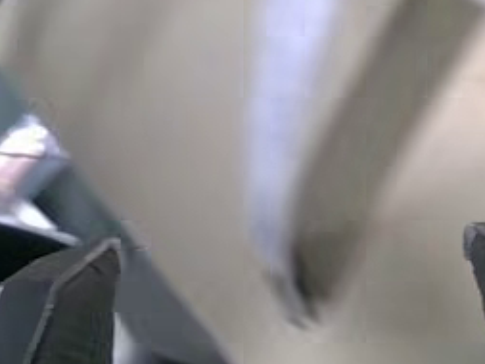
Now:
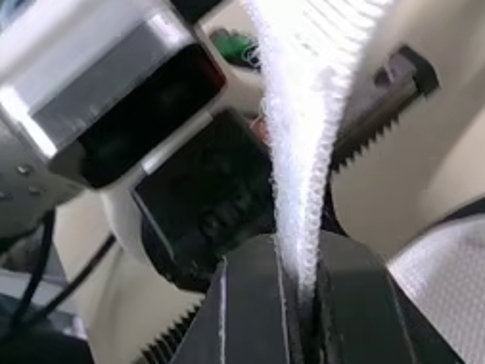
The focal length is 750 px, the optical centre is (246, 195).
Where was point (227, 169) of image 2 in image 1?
out of view
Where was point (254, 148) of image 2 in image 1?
out of view
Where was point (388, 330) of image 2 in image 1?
on the gripper
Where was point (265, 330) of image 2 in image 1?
on the gripper
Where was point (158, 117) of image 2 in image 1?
out of view
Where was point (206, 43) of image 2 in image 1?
out of view
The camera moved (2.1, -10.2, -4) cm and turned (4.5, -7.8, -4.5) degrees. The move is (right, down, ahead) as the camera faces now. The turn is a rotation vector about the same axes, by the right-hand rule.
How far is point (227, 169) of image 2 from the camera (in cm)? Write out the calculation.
Match in image 1: out of view, so can't triangulate
Depth by eye ≈ 17.7 cm
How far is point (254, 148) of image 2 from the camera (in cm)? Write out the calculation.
Match in image 1: out of view, so can't triangulate
Depth by eye ≈ 17.8 cm
